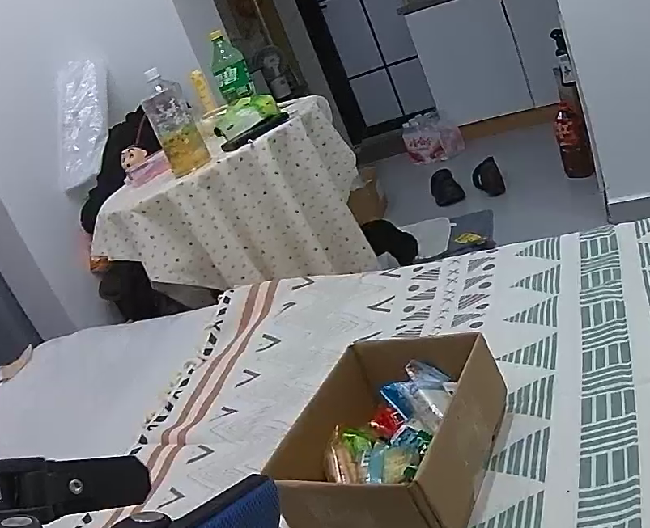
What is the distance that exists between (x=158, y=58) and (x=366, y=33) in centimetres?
178.5

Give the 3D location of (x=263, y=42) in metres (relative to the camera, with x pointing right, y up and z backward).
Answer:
(-0.421, 1.337, -3.498)

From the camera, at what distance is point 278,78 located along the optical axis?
11.215 ft

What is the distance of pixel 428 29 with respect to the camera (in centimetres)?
280.0

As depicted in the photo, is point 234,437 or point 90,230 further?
point 90,230

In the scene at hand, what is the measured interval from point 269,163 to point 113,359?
0.507 meters

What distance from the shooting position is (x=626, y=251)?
73.4 centimetres

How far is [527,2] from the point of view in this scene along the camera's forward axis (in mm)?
2550

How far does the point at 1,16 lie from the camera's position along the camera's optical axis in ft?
5.595

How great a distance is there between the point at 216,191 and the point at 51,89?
1.173 metres

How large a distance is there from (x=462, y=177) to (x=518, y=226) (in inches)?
25.20

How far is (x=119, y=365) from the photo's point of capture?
1155mm

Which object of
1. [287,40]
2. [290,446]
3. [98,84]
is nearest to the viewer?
[290,446]

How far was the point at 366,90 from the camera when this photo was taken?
3.639 m

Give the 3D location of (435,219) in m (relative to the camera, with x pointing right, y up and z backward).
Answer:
(0.417, 0.171, -2.268)

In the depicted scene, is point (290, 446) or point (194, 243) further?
point (194, 243)

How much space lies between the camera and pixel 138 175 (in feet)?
4.537

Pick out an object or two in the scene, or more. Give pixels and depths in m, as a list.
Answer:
- open cardboard box [455,449]: 0.455 m
